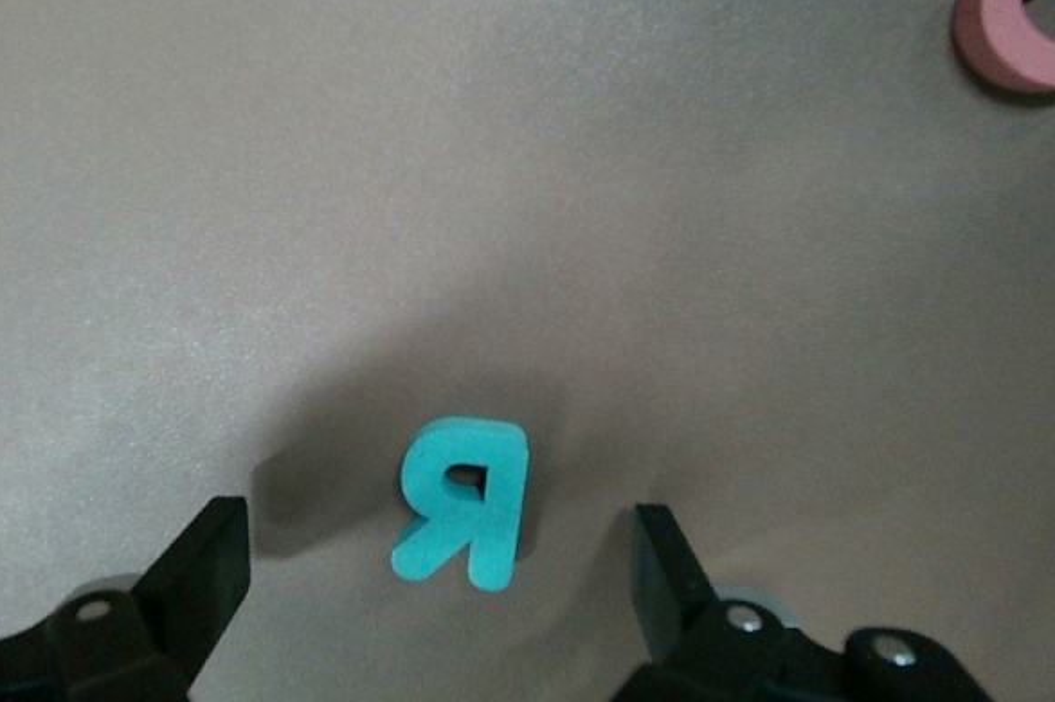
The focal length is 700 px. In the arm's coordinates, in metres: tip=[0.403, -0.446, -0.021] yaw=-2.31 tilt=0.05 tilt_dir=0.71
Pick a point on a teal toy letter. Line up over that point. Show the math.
Teal toy letter: pixel (461, 513)
Spot straight below the gripper: (440, 541)
Offset right in the image ≈ 0.006 m
Offset up in the image ≈ 0.015 m
Image right, in the arm's axes = (cos(yaw), sin(yaw)) = (cos(-2.31), sin(-2.31)) = (-0.674, -0.739)
Image up, in the arm's axes = (-sin(yaw), cos(yaw)) = (0.739, -0.674)
Move = offset right × image right + offset up × image up = 0.006 × (-0.674, -0.739) + 0.015 × (0.739, -0.674) = (0.007, -0.015) m
Goal = tip + move = (0.403, -0.446) + (0.007, -0.015) = (0.410, -0.461) m
Distance to move = √(0.007² + (-0.015)²) = 0.017 m
Lined up before the move (within 0.02 m)? 0.017 < 0.02, so yes
